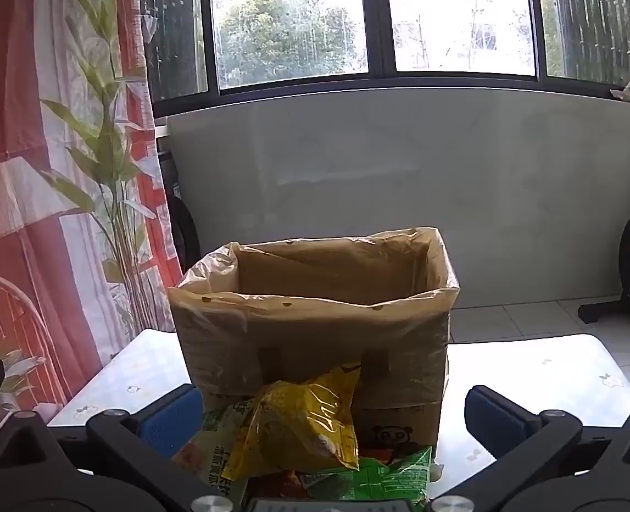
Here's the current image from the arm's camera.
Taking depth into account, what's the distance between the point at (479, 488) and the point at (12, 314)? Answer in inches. I'd say 28.1 inches.
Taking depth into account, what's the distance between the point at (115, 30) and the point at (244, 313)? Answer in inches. I'd say 31.3 inches.
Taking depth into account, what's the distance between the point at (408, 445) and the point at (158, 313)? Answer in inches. I'd say 29.2 inches.
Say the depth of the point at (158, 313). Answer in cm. About 97.0 centimeters.
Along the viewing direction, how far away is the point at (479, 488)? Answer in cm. 5.7 centimeters or so.
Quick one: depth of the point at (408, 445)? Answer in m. Depth: 0.427 meters.
